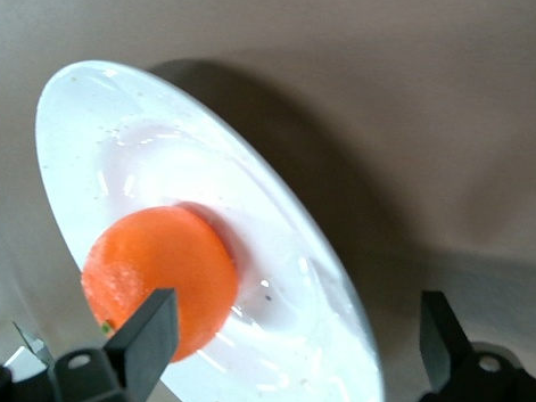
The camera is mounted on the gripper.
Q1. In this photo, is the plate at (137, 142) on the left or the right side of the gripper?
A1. left

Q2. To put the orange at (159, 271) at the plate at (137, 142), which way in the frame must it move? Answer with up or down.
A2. up

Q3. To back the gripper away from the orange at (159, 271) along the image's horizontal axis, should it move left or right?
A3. right

